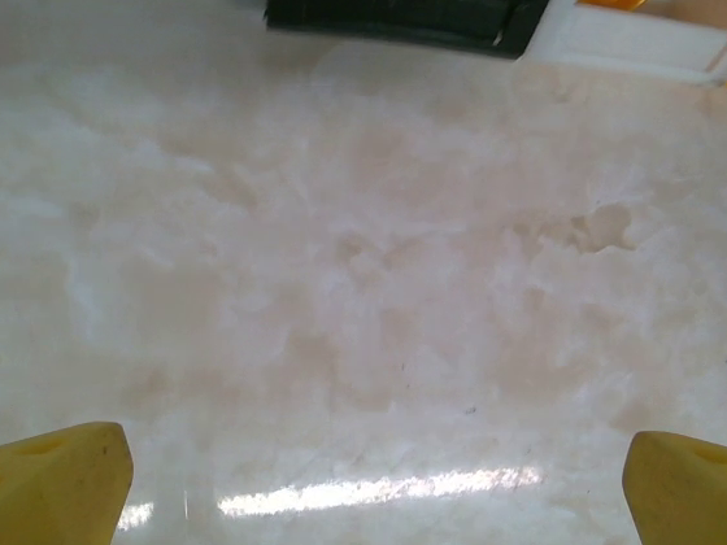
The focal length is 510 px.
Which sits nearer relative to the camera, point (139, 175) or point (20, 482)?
point (20, 482)

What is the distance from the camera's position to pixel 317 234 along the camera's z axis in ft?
0.829

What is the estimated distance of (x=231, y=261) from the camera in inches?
9.62

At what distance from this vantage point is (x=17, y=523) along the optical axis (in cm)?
6.8

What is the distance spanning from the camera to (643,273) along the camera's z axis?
0.974 feet

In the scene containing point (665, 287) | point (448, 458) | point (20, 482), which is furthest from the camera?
point (665, 287)

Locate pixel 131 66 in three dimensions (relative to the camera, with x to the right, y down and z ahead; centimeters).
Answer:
(-10.5, -9.3, 23.0)

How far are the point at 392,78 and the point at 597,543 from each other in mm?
291

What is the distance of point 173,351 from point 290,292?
0.199ft

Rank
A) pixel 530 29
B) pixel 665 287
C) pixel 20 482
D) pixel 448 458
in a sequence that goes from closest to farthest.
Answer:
pixel 20 482, pixel 530 29, pixel 448 458, pixel 665 287

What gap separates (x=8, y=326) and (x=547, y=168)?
0.902ft

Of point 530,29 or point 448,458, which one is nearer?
point 530,29

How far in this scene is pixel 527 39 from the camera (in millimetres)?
232

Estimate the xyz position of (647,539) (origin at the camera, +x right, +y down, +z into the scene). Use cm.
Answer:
(5.0, 4.7, 8.8)

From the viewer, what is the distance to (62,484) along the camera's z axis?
0.077m

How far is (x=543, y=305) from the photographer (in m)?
0.283

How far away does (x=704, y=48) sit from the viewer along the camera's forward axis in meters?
0.250

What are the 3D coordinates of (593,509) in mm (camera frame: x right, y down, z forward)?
(136, 140, 298)

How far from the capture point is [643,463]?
0.088 m

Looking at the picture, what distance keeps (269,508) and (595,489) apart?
0.619 feet

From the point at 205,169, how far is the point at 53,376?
0.115 meters

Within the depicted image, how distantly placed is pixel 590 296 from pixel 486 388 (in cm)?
8.1
